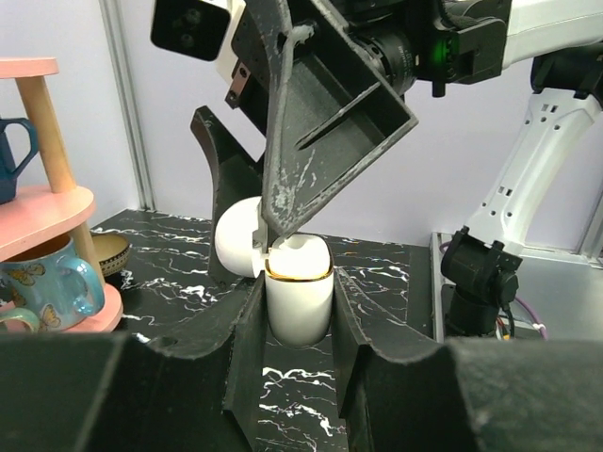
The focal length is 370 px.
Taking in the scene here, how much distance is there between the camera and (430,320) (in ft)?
1.837

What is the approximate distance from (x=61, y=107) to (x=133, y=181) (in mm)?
256

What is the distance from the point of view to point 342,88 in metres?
0.167

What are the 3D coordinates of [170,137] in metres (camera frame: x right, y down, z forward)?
(-0.322, -0.222, 0.888)

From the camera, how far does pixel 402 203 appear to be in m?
0.808

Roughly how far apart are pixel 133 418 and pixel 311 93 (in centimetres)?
14.5

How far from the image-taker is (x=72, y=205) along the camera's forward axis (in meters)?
0.455

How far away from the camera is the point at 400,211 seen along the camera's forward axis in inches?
32.15

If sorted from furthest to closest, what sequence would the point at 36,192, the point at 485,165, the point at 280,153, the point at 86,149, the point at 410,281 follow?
the point at 86,149 > the point at 485,165 > the point at 410,281 > the point at 36,192 > the point at 280,153

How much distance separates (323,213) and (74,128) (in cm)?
56.4

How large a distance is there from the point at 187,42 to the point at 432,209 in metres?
0.678

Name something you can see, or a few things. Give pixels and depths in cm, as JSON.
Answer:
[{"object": "charging case", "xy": [300, 301], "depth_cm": 11.5}]

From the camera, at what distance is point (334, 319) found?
10.8cm

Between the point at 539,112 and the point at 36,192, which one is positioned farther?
the point at 36,192

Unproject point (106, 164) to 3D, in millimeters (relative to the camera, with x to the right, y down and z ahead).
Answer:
(-460, -153, 856)

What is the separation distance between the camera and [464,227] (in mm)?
472

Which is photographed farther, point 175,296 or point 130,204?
point 130,204

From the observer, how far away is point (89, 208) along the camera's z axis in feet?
1.514
